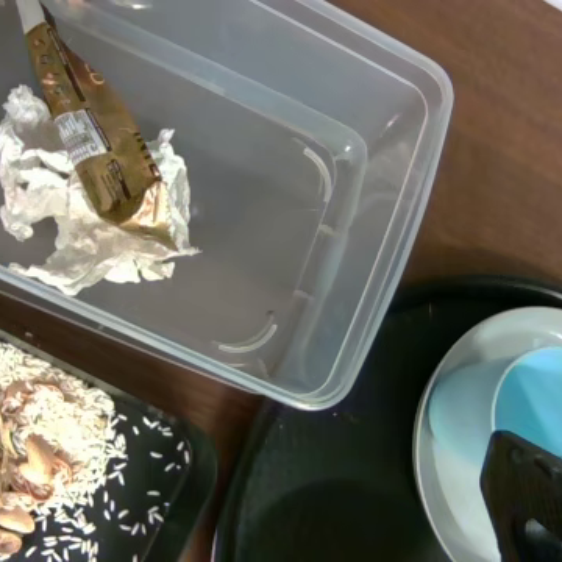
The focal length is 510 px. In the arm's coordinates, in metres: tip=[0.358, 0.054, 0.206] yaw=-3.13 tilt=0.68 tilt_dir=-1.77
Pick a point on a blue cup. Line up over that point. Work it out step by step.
Blue cup: at (544, 395)
Where the gripper would land: (178, 411)
Gap right in the image ≈ 0.204 m
Gap up in the image ≈ 0.013 m
Image right, in the arm's axes = (cos(yaw), sin(yaw)) = (cos(-3.13), sin(-3.13)) = (-1.000, -0.012)
Image up, in the arm's axes = (-sin(yaw), cos(yaw)) = (0.012, -1.000)
Move = gap right × image right + gap up × image up = 0.204 × (-1.000, -0.012) + 0.013 × (0.012, -1.000) = (-0.204, -0.015) m
Goal = tip + move = (0.358, 0.054) + (-0.204, -0.015) = (0.154, 0.039) m
Distance to move = √((-0.204)² + (-0.015)²) = 0.205 m
Lined up already (within 0.02 m)? 0.205 ≥ 0.02, so no
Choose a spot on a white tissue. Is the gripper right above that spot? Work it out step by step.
White tissue: at (103, 252)
Where the gripper would land: (178, 411)
Gap right in the image ≈ -0.044 m
Gap up in the image ≈ 0.083 m
Image right, in the arm's axes = (cos(yaw), sin(yaw)) = (cos(-3.13), sin(-3.13)) = (-1.000, -0.012)
Image up, in the arm's axes = (-sin(yaw), cos(yaw)) = (0.012, -1.000)
Move = gap right × image right + gap up × image up = -0.044 × (-1.000, -0.012) + 0.083 × (0.012, -1.000) = (0.045, -0.082) m
Goal = tip + move = (0.358, 0.054) + (0.045, -0.082) = (0.403, -0.028) m
Distance to move = √(0.045² + (-0.082)²) = 0.094 m
Lined up (within 0.02 m)? 0.094 ≥ 0.02, so no
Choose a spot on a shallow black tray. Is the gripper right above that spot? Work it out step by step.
Shallow black tray: at (322, 498)
Where the gripper would land: (178, 411)
Gap right in the image ≈ 0.089 m
Gap up in the image ≈ -0.051 m
Image right, in the arm's axes = (cos(yaw), sin(yaw)) = (cos(-3.13), sin(-3.13)) = (-1.000, -0.012)
Image up, in the arm's axes = (-sin(yaw), cos(yaw)) = (0.012, -1.000)
Move = gap right × image right + gap up × image up = 0.089 × (-1.000, -0.012) + (-0.051) × (0.012, -1.000) = (-0.090, 0.050) m
Goal = tip + move = (0.358, 0.054) + (-0.090, 0.050) = (0.268, 0.104) m
Distance to move = √((-0.090)² + 0.050²) = 0.103 m
Lined up (within 0.02 m)? 0.103 ≥ 0.02, so no
